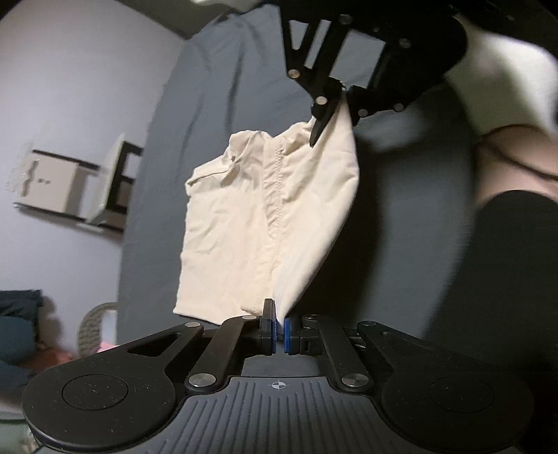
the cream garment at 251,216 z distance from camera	276 millimetres
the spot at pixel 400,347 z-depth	77 millimetres
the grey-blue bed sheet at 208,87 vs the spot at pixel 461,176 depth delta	297 millimetres
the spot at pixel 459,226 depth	168 millimetres
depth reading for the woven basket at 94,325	1186 millimetres
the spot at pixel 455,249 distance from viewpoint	167 millimetres
